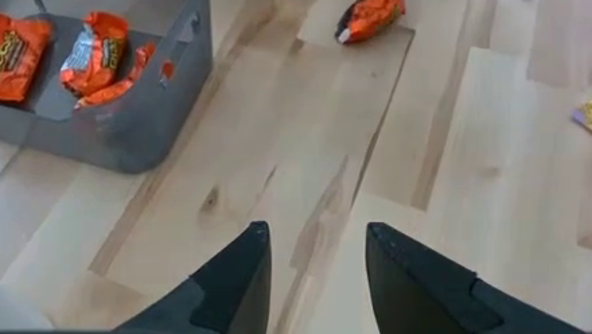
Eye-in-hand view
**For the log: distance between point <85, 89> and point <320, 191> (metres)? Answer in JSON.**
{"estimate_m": 0.179}

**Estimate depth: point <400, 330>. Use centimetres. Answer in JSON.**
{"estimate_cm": 8.4}

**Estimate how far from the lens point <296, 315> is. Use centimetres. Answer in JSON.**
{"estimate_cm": 24.0}

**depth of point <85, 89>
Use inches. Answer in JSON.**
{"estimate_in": 11.7}

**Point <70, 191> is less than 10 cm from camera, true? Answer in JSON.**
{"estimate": false}

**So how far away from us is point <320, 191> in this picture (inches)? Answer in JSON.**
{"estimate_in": 11.0}

